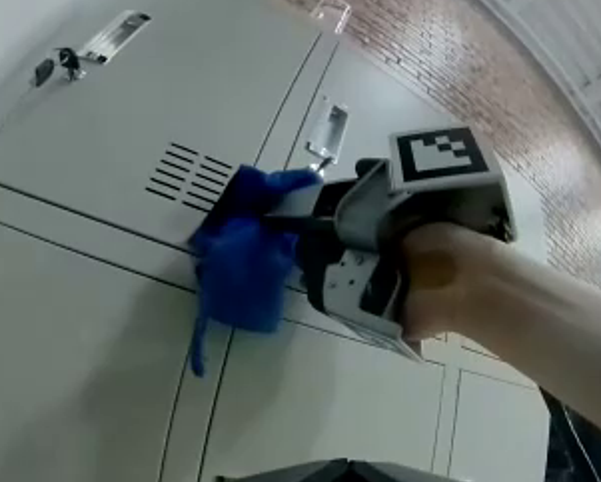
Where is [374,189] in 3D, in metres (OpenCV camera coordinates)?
(0.046, -0.034, 0.191)

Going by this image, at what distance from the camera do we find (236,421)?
22.7cm

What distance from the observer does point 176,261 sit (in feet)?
0.860

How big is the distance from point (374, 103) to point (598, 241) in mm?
2859

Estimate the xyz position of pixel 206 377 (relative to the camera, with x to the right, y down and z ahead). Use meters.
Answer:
(-0.082, 0.110, 0.234)

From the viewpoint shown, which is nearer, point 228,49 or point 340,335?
point 340,335

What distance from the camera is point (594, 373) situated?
0.108 metres

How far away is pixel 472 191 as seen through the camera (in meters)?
0.166

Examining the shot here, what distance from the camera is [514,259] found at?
152 millimetres

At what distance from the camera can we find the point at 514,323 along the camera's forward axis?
140mm

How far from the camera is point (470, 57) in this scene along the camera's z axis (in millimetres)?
1811

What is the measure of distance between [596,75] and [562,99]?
1.003 metres

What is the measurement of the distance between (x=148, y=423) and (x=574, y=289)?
317 mm

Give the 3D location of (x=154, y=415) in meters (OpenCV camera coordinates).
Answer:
(-0.122, 0.131, 0.208)

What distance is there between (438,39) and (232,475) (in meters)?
2.280

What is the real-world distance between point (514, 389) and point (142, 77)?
2.141 ft

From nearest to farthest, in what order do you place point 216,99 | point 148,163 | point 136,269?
point 136,269
point 148,163
point 216,99

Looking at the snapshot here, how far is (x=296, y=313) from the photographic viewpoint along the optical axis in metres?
0.283

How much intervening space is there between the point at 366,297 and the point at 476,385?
0.979 ft

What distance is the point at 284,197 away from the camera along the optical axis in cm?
26.6

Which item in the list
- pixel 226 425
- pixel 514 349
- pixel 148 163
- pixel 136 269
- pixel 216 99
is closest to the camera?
pixel 514 349

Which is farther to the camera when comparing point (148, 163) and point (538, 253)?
point (538, 253)

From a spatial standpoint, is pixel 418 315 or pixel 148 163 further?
pixel 148 163
